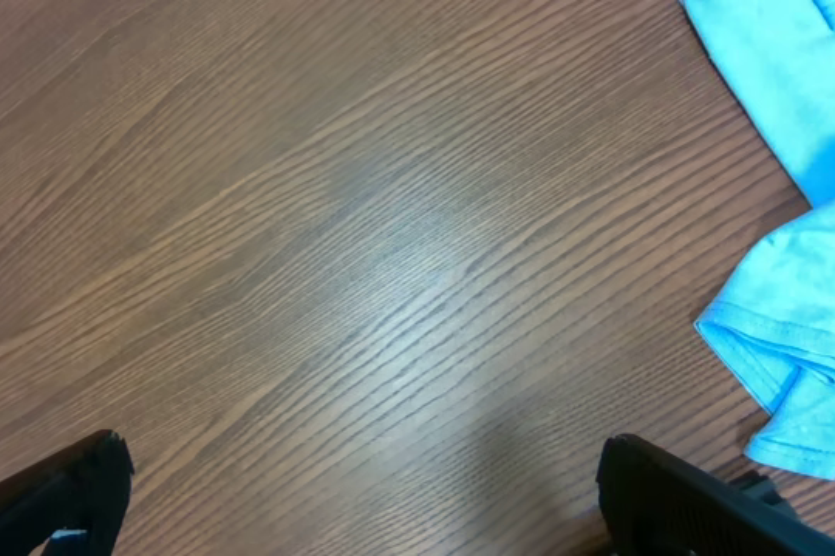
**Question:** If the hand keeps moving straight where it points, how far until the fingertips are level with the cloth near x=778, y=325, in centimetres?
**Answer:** 19.2

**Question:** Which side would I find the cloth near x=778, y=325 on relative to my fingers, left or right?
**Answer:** right

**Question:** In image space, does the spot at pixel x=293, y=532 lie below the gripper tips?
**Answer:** yes

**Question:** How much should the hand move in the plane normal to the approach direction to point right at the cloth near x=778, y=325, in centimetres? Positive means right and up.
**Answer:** [25.1, -8.1]

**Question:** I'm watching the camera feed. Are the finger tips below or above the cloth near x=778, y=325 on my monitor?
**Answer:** below

